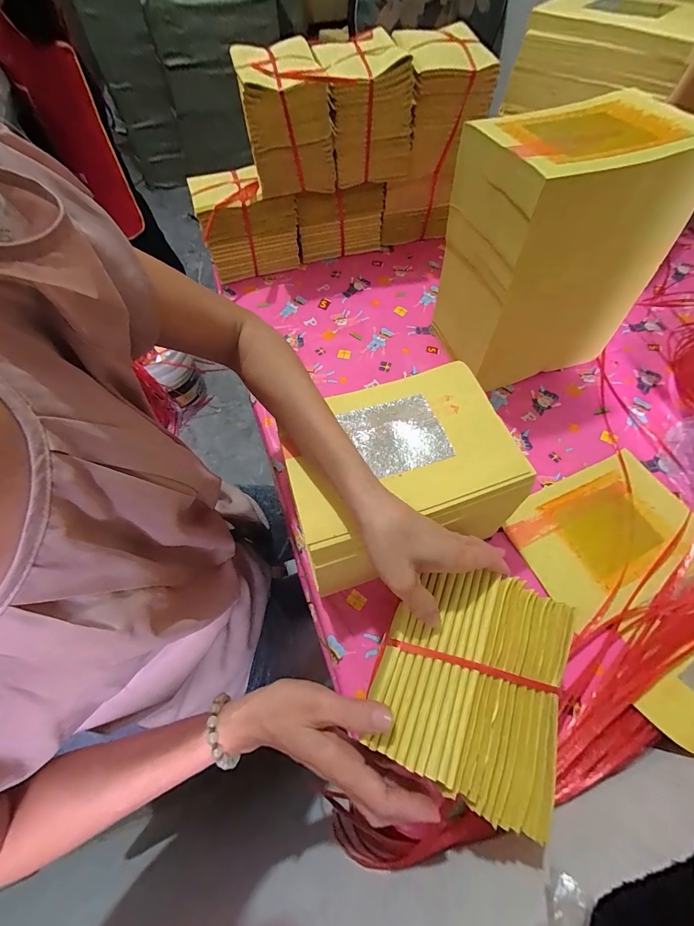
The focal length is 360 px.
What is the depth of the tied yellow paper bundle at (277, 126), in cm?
55.5
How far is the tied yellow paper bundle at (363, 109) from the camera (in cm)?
57.6
